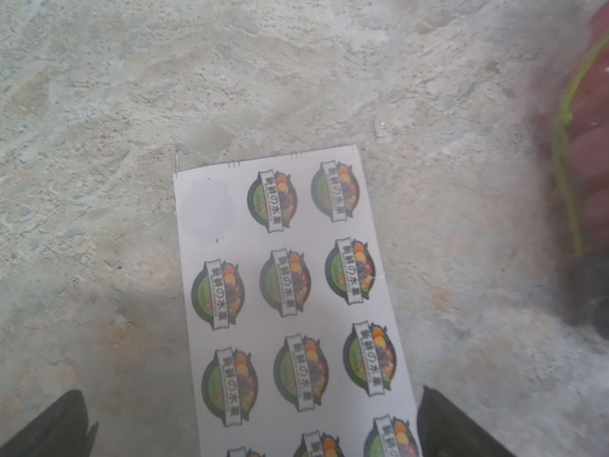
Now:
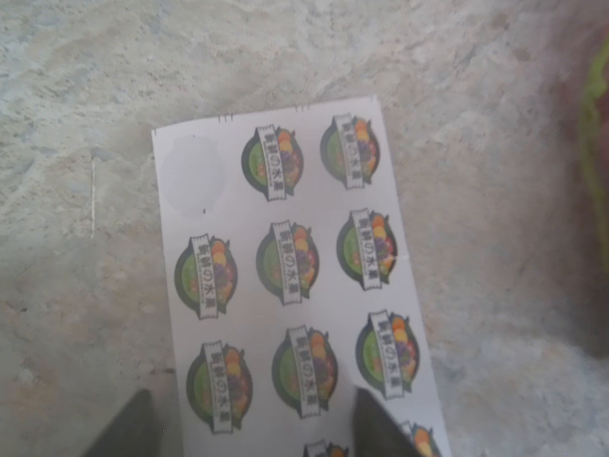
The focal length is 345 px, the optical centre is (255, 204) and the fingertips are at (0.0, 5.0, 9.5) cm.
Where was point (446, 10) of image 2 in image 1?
[451, 55]
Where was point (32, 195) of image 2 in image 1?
[127, 177]
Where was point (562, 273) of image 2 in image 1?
[544, 259]
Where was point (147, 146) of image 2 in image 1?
[220, 145]
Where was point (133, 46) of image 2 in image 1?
[209, 67]
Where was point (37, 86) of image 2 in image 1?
[133, 94]
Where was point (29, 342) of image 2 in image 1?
[122, 293]
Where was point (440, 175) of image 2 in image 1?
[449, 179]
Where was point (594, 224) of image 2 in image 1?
[567, 220]
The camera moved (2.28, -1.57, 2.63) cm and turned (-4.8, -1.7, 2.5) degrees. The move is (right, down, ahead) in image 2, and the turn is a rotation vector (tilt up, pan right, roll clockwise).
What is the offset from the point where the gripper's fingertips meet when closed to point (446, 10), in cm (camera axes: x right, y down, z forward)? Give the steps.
Match in image 1: (451, 55)
Lens distortion: small
With the camera's turn undone = (451, 55) rotated by (4.8, 1.7, -2.5) degrees = (466, 7)
Shift in x = 466 - 446 = 20 px
Pixels from centre = 466 - 255 = 211 px
Depth = (focal length * move right - pixels from centre * move ahead) / shift = (345 * 2.28 - 211 * 2.63) / 20 = (786.6 - 554.93) / 20 = 231.67 / 20 = 11.6 cm
Right of the camera ≈ 6.5 cm
Down from the camera ≈ -6.1 cm
From the fingertips = (right, down, depth) - fingertips = (6.5, -6.1, 11.6) - (0.0, 5.0, 9.5) = (6.5, -11.1, 2.1) cm
Between the fingers? no
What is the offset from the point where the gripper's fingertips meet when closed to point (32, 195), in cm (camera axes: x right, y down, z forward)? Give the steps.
Match in image 1: (127, 177)
Lens distortion: small
With the camera's turn undone = (127, 177) rotated by (4.8, 1.7, -2.5) degrees = (136, 154)
Shift in x = 136 - 32 = 104 px
Pixels from centre = 136 - 255 = -119 px
Depth = (focal length * move right - pixels from centre * move ahead) / shift = (345 * 2.28 - (-119) * 2.63) / 104 = (786.6 - (-312.97)) / 104 = 1099.57 / 104 = 10.6 cm
Right of the camera = (x - centre x) * depth / focal length = (32 - 255) * 10.6 / 345 = -6.9 cm
Down from the camera = (y - centre y) * depth / focal length = (195 - 204) * 10.6 / 345 = -0.3 cm
From the fingertips = (right, down, depth) - fingertips = (-6.9, -0.3, 10.6) - (0.0, 5.0, 9.5) = (-6.9, -5.3, 1.1) cm
Between the fingers? no
